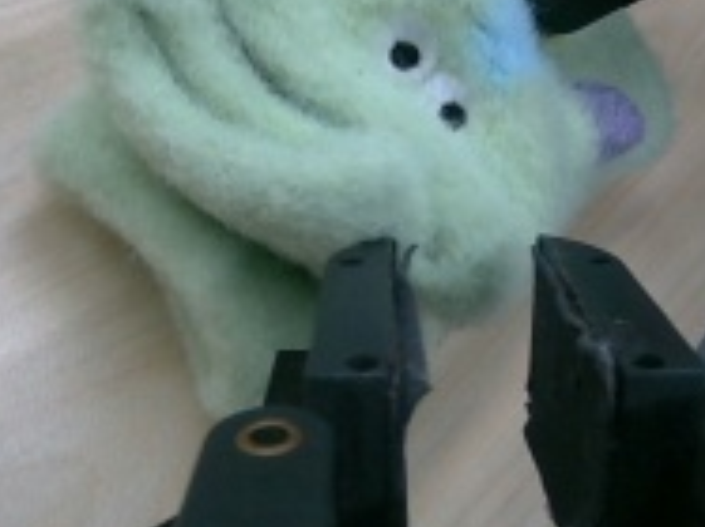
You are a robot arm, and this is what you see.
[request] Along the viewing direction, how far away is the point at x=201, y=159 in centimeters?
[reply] 11.3 cm.
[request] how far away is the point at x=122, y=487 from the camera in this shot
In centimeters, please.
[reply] Looks like 12.2 cm.
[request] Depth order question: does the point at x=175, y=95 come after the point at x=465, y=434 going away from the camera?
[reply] Nope
